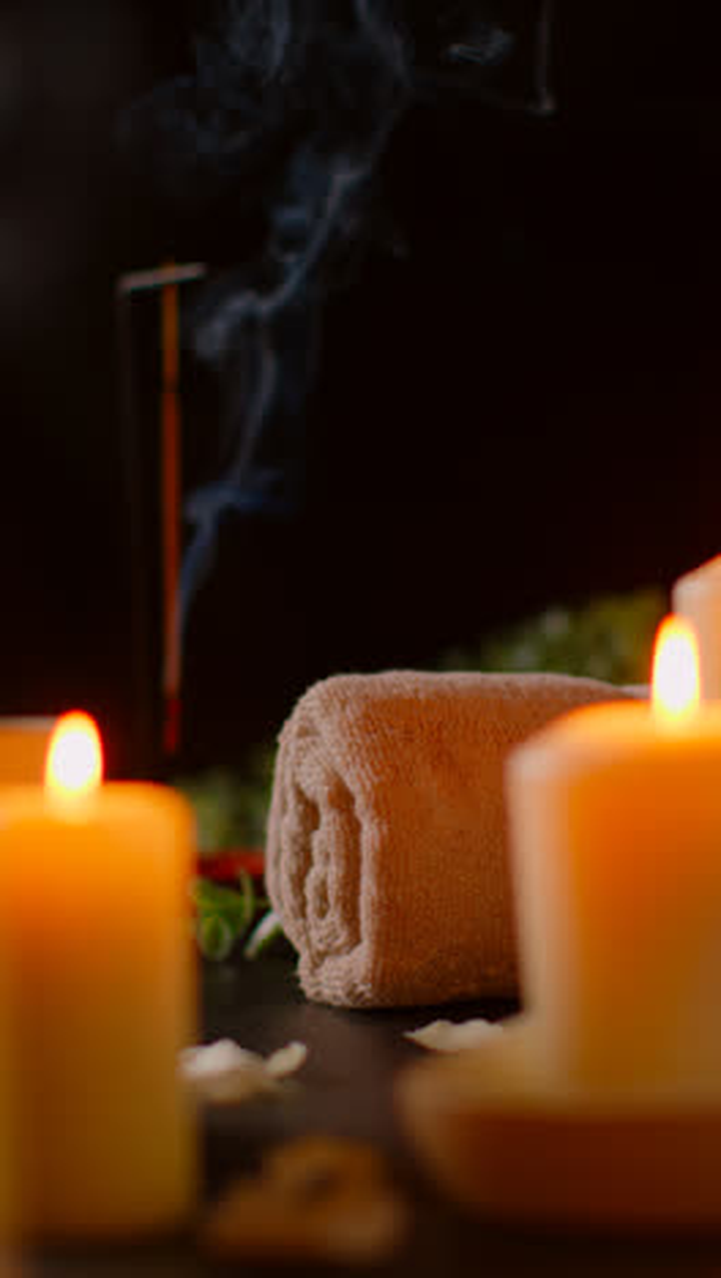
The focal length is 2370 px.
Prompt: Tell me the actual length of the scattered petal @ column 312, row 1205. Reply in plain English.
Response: close to 4.0 cm

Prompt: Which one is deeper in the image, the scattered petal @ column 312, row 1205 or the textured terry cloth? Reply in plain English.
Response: That would be the textured terry cloth.

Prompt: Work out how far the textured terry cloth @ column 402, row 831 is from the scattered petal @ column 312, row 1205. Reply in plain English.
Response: Roughly 27.2 cm in a straight line.

